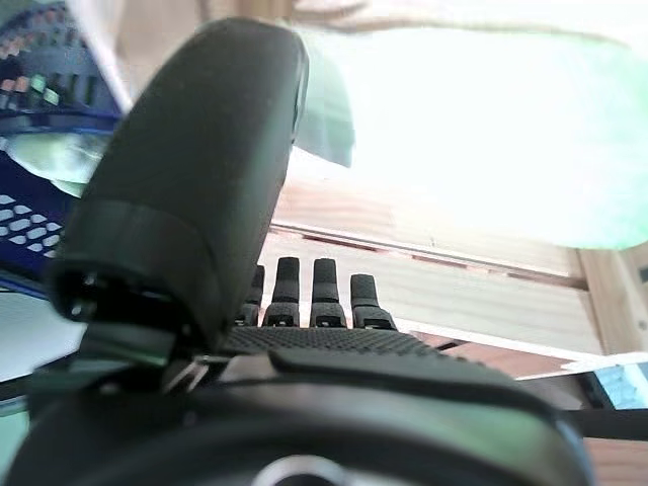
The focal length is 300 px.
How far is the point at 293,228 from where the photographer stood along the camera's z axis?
0.312 meters

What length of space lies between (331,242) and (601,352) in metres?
0.260

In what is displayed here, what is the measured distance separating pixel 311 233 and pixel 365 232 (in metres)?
0.056

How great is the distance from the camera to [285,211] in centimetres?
32.1

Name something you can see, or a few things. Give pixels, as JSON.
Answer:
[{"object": "cabbage", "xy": [486, 132]}]

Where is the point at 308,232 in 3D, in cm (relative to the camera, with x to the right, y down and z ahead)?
(1.1, -1.1, 31.1)

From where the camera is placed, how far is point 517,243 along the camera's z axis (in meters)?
0.321

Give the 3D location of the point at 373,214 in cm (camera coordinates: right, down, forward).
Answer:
(8.1, -3.1, 32.5)

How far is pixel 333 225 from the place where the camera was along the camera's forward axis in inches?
12.46

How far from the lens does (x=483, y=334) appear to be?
27.7cm

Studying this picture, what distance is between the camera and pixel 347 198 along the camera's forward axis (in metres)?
0.332

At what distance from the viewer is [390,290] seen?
28.9 centimetres

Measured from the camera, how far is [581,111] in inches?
7.08
